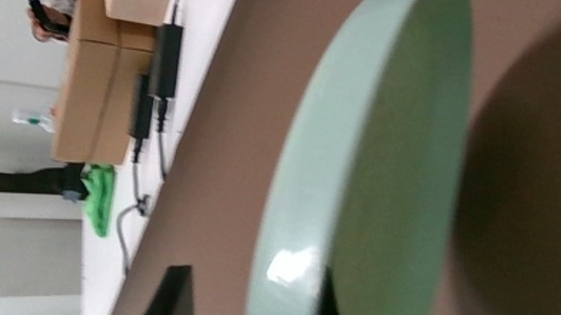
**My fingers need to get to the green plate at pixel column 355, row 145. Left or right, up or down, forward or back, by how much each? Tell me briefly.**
2.9 cm to the right, 5.1 cm up and 2.6 cm back.

